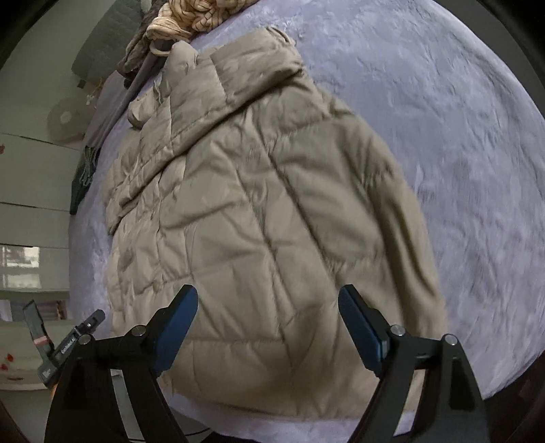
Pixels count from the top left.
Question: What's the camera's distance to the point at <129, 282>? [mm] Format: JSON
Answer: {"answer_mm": 294}

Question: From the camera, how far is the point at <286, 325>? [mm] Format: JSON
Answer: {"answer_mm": 151}

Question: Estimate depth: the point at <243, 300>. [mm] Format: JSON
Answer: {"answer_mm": 171}

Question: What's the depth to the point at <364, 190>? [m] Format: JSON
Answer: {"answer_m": 0.142}

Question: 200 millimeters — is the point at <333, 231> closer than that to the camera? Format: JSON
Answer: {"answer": true}

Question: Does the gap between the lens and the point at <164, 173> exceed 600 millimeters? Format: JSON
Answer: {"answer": false}

